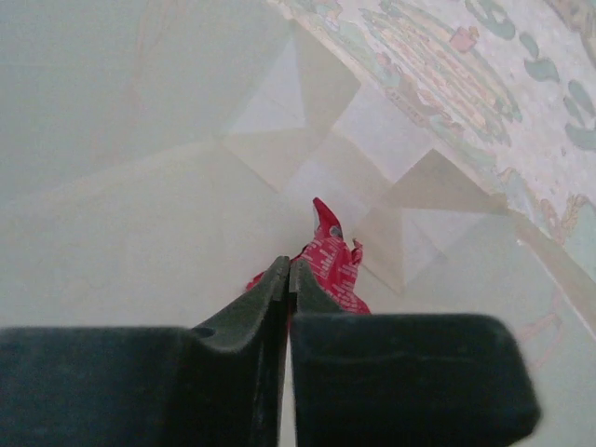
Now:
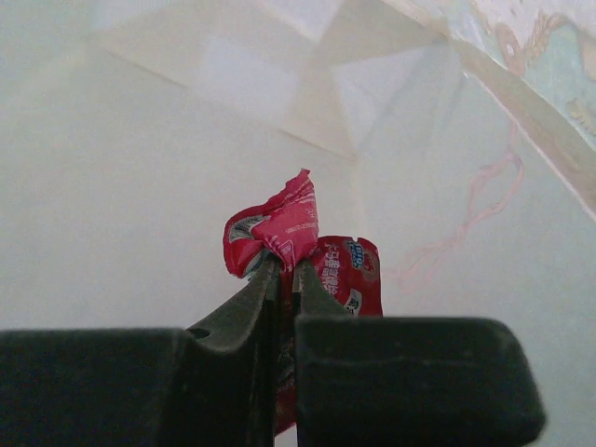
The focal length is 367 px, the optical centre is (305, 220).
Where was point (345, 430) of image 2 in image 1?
on the gripper
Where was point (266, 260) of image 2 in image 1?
moved
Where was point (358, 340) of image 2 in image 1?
on the gripper
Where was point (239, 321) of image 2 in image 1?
on the gripper
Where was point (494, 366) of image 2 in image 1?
on the gripper
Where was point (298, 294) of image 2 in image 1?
on the gripper
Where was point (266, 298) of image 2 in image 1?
on the gripper
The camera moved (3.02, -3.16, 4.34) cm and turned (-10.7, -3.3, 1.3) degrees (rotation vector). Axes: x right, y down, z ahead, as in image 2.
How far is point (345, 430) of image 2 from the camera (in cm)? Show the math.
In image 1: it moves with the camera, so can't triangulate
Depth by eye ~ 2.9 cm
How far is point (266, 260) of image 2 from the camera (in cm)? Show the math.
In image 1: it moved, so can't triangulate
Depth by eye ~ 13.6 cm
